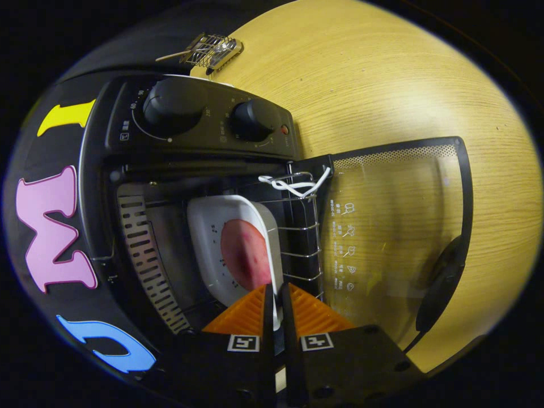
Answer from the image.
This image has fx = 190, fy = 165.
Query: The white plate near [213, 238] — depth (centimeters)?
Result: 20.5 centimeters
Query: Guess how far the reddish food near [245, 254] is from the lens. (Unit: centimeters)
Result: 17.3 centimeters
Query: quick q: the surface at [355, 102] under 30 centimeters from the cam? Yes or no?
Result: yes
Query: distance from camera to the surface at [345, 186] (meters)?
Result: 0.172 meters
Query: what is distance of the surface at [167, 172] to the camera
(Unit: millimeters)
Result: 95 millimeters
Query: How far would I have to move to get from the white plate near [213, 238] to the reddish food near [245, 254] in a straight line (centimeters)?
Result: 5.3 centimeters
